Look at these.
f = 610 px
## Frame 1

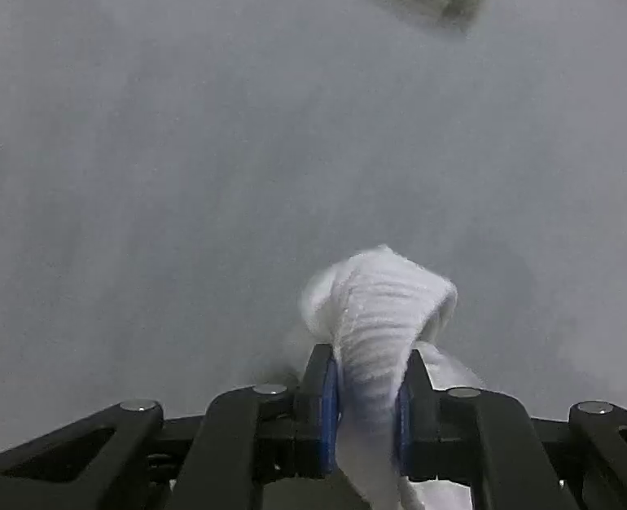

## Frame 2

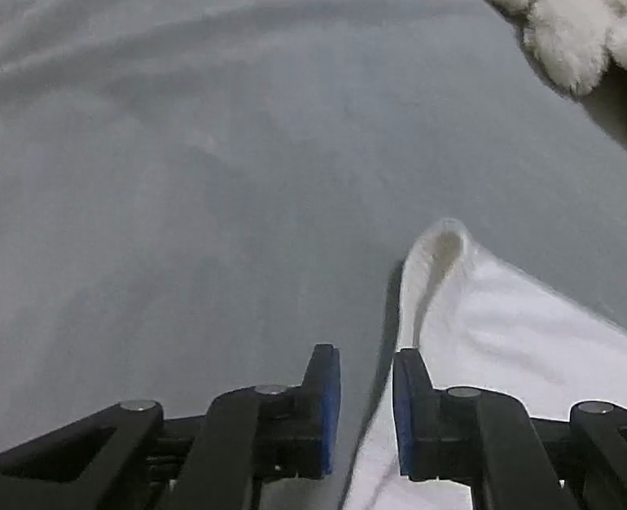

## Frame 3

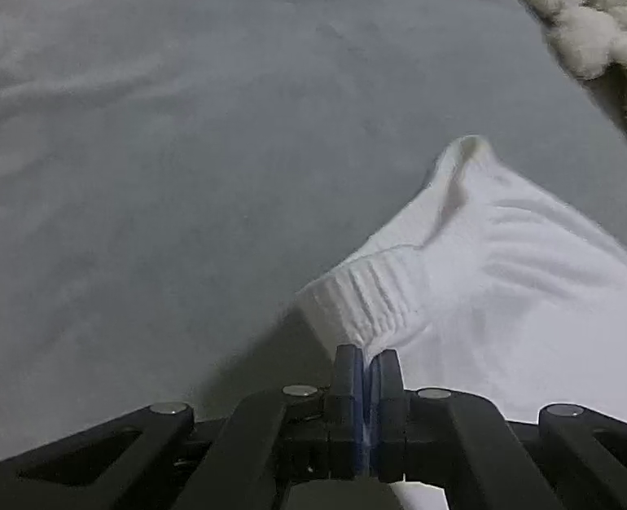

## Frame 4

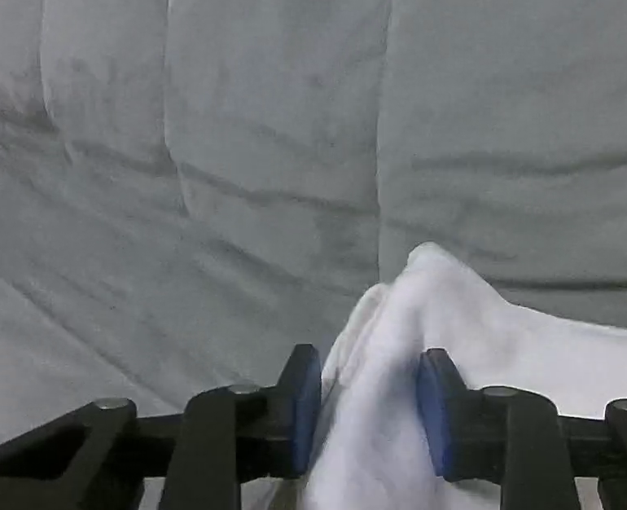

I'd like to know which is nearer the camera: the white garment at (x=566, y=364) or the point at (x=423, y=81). The white garment at (x=566, y=364).
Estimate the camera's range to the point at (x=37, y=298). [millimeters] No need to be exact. About 436 mm.
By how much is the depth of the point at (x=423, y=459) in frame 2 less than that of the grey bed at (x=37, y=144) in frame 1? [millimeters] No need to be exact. 146 mm.
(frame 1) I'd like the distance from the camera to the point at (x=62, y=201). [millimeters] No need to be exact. About 239 mm.
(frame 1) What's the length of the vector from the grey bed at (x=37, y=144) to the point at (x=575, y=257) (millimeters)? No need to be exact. About 334 mm.
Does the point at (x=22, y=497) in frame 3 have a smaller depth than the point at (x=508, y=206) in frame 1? Yes.
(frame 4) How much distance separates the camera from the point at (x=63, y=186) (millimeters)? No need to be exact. About 468 mm.
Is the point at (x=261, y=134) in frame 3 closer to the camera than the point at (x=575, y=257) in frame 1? Yes.
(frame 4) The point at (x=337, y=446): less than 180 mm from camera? Yes.
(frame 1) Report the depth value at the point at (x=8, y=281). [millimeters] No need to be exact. About 211 mm.
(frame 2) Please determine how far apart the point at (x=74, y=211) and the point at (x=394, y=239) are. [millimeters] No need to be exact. About 132 mm.
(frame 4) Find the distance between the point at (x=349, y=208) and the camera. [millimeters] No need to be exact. About 308 mm.
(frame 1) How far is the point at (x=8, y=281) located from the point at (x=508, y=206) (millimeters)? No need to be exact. About 298 mm.
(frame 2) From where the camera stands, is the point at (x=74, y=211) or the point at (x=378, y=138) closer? The point at (x=74, y=211).
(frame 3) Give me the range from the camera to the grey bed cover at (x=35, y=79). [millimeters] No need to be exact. About 237 mm.
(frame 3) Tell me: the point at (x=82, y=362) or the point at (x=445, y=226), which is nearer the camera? The point at (x=82, y=362).
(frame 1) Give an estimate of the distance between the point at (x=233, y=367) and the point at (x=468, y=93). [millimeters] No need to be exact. About 298 mm.
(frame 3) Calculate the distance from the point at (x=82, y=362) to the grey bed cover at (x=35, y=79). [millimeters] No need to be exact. About 125 mm.
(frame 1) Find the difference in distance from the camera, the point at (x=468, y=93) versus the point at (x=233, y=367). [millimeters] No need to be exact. About 197 mm.
